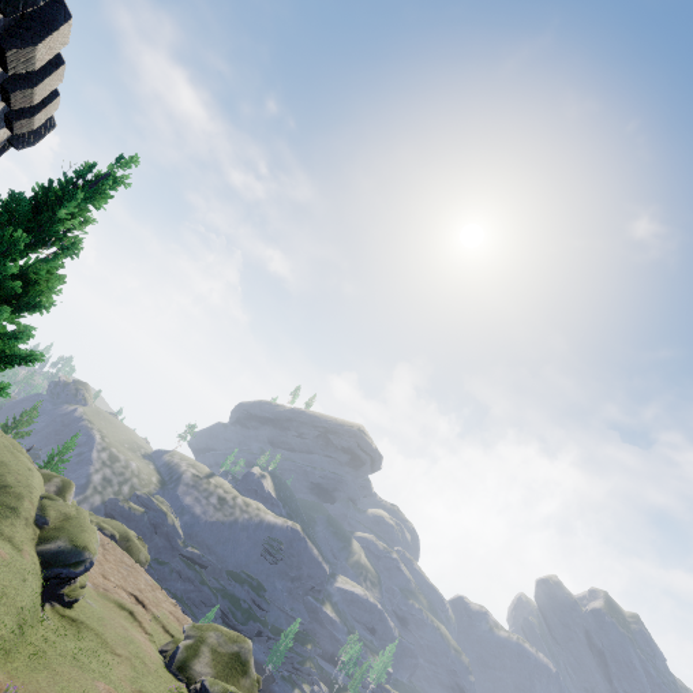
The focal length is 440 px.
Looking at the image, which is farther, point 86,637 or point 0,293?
point 86,637

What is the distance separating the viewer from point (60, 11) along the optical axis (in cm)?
1070

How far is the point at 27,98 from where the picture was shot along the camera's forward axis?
1305cm

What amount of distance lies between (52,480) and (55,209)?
51.7 metres

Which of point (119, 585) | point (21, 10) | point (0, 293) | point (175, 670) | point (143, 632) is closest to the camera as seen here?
point (0, 293)

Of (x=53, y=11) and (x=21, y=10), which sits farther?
(x=53, y=11)

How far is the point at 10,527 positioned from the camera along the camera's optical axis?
110ft

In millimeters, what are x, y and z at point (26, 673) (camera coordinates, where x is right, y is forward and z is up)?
(-16928, 22094, -17341)

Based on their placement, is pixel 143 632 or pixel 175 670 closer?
pixel 175 670

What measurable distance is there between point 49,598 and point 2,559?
838cm

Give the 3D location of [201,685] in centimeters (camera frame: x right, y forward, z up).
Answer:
(-1120, 3210, -2612)

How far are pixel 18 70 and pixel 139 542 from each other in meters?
74.4

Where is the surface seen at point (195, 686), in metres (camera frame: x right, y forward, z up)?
(-11.97, 33.08, -27.04)

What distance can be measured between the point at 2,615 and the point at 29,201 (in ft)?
90.6

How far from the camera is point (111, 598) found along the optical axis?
44582 millimetres

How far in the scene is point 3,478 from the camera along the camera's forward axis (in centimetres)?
3880

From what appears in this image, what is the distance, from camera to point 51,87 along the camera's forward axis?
1357 centimetres

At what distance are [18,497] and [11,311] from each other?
4089 centimetres

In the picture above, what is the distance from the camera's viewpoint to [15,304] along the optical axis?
7.27 m

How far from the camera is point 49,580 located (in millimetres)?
33615

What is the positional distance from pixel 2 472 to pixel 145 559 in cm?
3393

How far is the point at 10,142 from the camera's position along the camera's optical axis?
1644 centimetres

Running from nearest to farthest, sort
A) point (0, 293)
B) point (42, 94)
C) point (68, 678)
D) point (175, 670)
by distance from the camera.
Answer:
point (0, 293) < point (42, 94) < point (68, 678) < point (175, 670)
